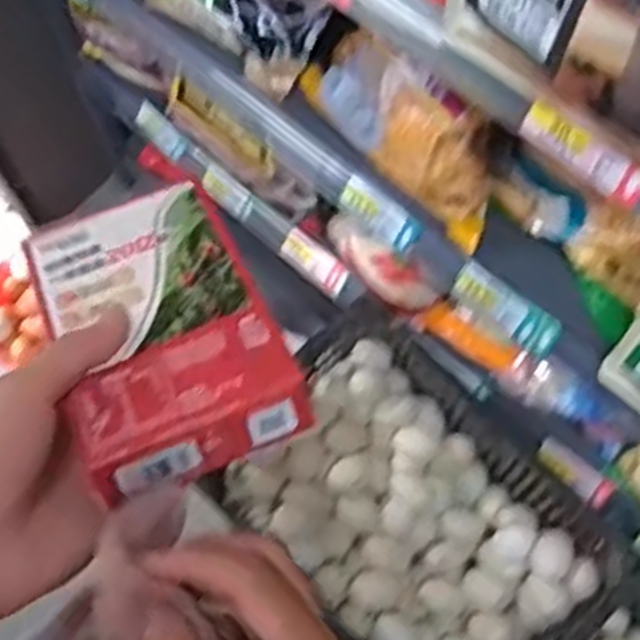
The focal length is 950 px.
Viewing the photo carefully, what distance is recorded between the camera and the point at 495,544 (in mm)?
1158

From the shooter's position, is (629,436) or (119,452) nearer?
(119,452)

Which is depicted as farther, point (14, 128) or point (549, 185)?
point (14, 128)

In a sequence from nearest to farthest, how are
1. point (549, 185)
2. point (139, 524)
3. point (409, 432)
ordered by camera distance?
point (139, 524) < point (549, 185) < point (409, 432)

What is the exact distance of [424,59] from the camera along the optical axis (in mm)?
873

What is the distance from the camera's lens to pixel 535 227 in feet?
2.990

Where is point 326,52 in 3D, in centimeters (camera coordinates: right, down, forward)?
(0.7, -28.3, 99.8)

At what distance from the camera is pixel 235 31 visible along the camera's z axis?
100.6 centimetres

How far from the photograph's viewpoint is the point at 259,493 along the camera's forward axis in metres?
1.164

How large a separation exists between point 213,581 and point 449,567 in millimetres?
865

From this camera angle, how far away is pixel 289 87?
39.34 inches

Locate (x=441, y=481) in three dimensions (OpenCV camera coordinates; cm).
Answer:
(14.6, 19.4, 115.8)

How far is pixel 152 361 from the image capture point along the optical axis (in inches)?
16.55

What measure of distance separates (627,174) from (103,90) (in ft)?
4.009

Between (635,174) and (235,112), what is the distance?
571 millimetres

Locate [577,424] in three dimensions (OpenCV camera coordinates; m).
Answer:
(0.306, 0.123, 1.143)

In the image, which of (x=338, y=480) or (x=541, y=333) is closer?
(x=541, y=333)

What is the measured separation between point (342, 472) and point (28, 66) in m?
0.982

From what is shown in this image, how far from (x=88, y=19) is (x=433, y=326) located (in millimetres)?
605

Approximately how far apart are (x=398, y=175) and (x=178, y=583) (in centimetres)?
63.2

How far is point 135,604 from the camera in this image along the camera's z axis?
0.354 m

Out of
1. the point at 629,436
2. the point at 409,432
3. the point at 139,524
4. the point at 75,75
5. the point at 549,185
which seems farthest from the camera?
the point at 75,75

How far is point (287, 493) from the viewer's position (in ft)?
3.747
